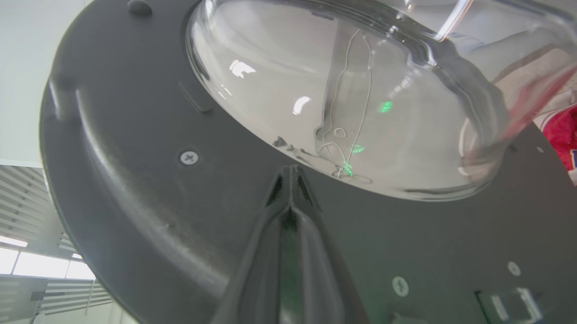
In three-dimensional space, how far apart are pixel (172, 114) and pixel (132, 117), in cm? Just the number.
2.2
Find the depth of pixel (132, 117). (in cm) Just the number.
13.1
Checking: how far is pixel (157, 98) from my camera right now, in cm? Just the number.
14.3
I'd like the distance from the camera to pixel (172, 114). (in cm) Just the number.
14.0
